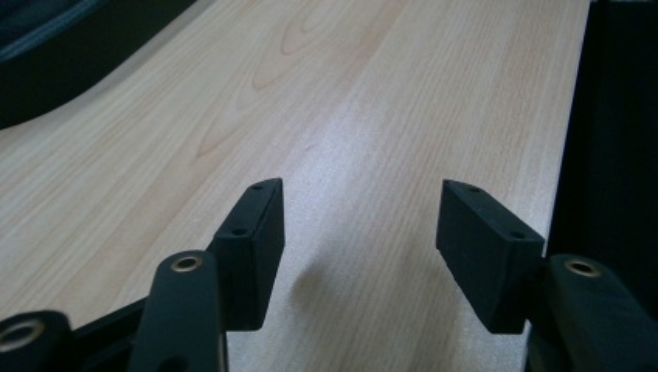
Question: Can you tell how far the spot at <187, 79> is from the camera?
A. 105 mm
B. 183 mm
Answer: B. 183 mm

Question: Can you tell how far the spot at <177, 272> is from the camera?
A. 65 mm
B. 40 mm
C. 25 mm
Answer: A. 65 mm

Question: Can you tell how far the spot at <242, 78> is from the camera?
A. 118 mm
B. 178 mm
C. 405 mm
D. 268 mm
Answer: B. 178 mm

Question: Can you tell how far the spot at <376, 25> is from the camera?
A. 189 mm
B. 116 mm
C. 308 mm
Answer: A. 189 mm

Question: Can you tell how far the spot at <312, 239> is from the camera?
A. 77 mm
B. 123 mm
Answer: B. 123 mm

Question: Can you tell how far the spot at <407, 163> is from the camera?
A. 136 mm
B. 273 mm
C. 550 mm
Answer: A. 136 mm

